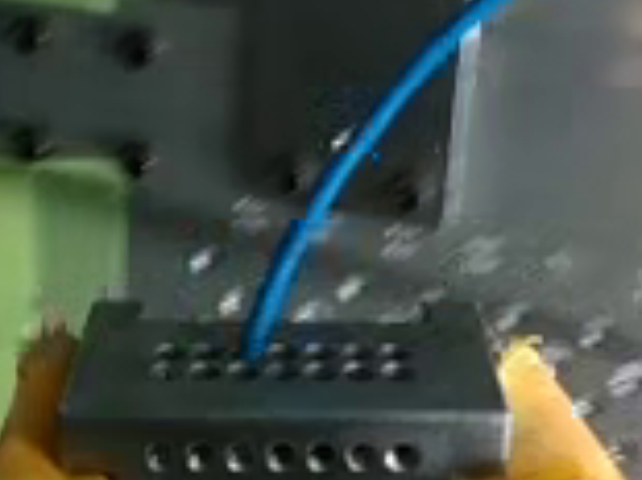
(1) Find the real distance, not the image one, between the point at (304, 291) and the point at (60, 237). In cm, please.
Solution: 6.9
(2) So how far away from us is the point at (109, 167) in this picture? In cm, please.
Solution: 32.3
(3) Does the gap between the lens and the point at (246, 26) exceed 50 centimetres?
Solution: no
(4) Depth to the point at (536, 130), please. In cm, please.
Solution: 29.4
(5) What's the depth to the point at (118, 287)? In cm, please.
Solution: 33.4
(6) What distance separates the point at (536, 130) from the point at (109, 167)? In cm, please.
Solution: 11.0
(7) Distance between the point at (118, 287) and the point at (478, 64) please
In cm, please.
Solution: 11.4
